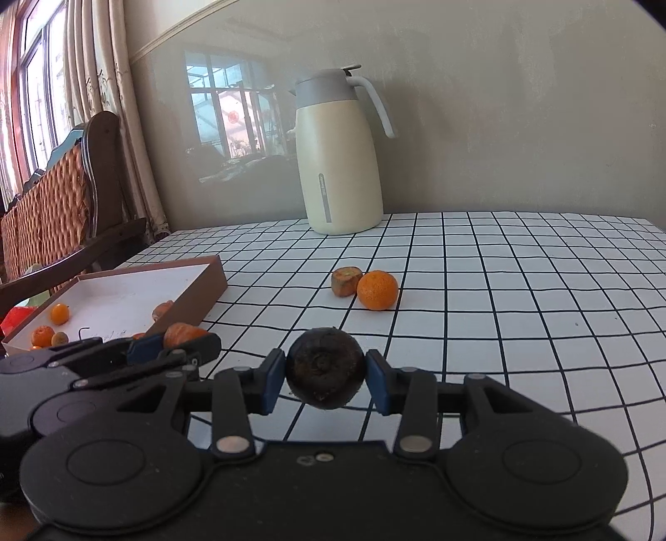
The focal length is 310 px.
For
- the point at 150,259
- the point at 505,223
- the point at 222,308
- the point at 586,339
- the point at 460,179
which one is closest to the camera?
the point at 586,339

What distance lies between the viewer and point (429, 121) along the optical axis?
1.602ft

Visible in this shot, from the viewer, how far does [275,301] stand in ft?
1.14

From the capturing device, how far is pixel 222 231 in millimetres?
665

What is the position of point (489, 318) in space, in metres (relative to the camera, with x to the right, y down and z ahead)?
(0.148, 0.032, 0.252)

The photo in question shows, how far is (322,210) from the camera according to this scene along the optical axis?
489mm

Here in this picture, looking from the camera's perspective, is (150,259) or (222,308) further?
(150,259)

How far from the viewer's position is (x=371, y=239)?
18.31 inches

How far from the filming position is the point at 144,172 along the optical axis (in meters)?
0.71

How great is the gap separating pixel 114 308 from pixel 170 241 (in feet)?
1.08

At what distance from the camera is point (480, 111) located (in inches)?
17.54

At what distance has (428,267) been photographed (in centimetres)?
35.6

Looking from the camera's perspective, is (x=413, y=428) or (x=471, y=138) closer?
(x=413, y=428)

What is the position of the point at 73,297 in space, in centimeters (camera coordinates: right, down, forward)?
(-45.6, 2.7, 42.2)

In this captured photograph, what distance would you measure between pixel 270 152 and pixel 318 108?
0.752 ft

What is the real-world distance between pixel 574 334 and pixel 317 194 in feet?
1.32

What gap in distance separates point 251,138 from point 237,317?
0.46 m

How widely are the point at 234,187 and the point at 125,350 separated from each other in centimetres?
59.3

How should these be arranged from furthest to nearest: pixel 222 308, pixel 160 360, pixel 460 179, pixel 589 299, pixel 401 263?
pixel 460 179
pixel 401 263
pixel 222 308
pixel 589 299
pixel 160 360

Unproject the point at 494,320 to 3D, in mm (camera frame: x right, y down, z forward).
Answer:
(149, 34, 246)

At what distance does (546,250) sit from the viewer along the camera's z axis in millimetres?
340

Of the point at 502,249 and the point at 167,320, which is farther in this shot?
the point at 502,249

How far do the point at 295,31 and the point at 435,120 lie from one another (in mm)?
335
